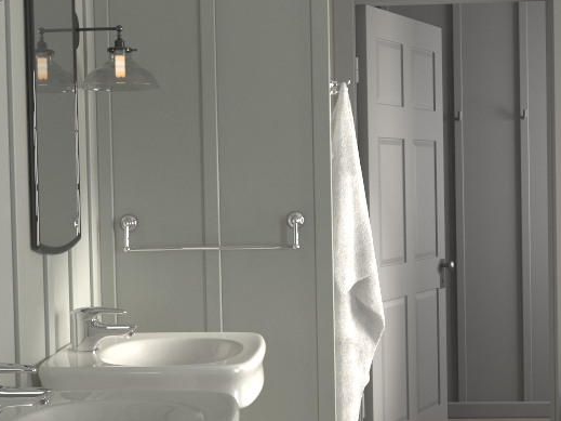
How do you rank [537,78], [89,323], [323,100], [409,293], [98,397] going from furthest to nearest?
[537,78]
[409,293]
[323,100]
[89,323]
[98,397]

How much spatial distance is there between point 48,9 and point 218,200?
866 millimetres

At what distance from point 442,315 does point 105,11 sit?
2488 millimetres

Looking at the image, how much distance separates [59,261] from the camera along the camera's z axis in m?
2.64

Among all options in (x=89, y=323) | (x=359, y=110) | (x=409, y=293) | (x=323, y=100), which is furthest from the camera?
(x=409, y=293)

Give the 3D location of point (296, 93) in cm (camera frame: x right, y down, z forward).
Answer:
(5, -38, 308)

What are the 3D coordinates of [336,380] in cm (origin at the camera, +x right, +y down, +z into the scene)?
(19, 57, 322)

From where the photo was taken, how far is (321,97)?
3.07 metres

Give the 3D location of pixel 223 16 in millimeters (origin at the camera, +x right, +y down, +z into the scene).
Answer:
(-184, -625, 3086)

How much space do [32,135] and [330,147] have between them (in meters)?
1.05

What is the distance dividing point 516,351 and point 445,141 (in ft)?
4.08

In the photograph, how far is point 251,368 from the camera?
2.37 metres

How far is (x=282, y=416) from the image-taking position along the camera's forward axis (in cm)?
311

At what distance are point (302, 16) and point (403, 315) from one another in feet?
5.96

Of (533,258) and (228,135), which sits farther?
(533,258)

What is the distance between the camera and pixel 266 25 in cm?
308

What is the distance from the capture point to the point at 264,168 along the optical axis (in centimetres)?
309

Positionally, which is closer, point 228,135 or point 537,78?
point 228,135

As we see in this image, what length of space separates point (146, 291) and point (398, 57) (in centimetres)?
187

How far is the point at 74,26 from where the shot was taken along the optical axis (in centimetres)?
277

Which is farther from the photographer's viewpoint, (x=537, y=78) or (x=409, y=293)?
(x=537, y=78)

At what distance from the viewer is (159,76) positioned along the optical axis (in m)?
3.10

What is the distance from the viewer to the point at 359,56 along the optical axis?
13.6 feet
